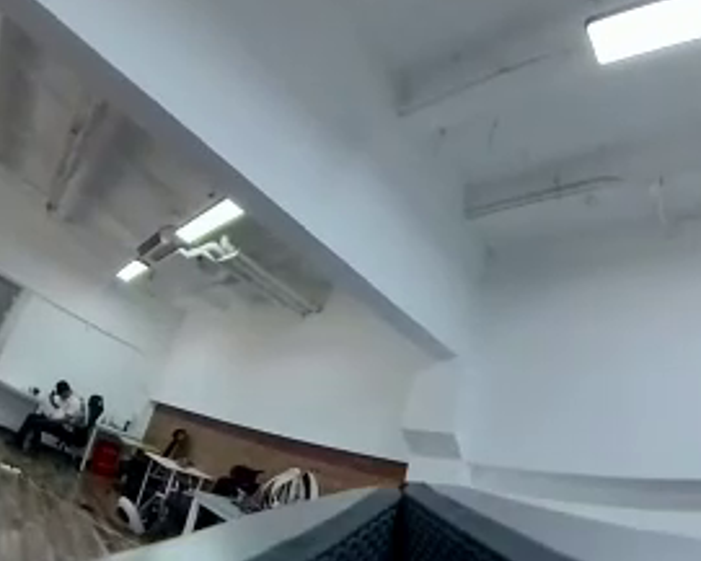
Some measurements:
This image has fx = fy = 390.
Taking depth into account, the spot at pixel 485,327 and the spot at pixel 521,306 are 29 cm apart.
The segment joining the spot at pixel 699,127 and the spot at pixel 288,360 has a length of 410 cm.
The range from the camera to the spot at pixel 288,360 is 422 cm.
The spot at pixel 97,383 lies at a distance from the spot at pixel 554,360 of about 640 cm.
The spot at pixel 192,81 lies at roughly 140 cm from the camera.
Looking through the camera, the spot at pixel 97,383 is about 564 cm away.
In this photo, of the spot at pixel 485,327 and the spot at pixel 699,127, the more distant one is the spot at pixel 485,327.
The spot at pixel 521,306 appears at a camera distance of 254 cm.
